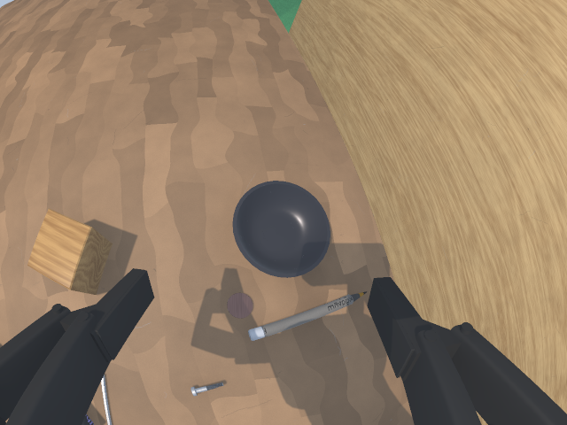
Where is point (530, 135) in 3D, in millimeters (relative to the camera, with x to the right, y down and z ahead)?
(387, -121, 233)

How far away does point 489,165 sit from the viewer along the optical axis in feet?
1.046

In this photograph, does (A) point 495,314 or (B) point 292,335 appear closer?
(B) point 292,335

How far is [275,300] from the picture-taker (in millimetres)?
194

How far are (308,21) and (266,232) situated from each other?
3.052 feet

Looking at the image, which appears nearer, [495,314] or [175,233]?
[175,233]

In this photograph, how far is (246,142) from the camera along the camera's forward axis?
244mm

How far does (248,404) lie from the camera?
0.153m

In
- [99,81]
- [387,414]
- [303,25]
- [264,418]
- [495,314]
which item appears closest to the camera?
[264,418]

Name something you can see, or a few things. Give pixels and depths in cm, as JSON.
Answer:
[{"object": "cube", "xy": [70, 253], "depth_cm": 11.7}, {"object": "bowl", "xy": [281, 228], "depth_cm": 21.5}, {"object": "pen", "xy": [302, 317], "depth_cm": 18.6}, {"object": "bolt", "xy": [205, 388], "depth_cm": 14.5}]

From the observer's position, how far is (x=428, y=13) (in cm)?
33.4

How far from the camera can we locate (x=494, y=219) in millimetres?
321

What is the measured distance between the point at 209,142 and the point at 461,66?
0.461 m

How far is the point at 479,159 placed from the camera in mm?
336

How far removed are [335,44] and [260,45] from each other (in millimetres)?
469

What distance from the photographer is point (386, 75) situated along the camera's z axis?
501 millimetres

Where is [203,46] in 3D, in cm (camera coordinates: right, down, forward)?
(-11.6, -24.1, 28.8)

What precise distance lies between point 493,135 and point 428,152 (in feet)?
0.509
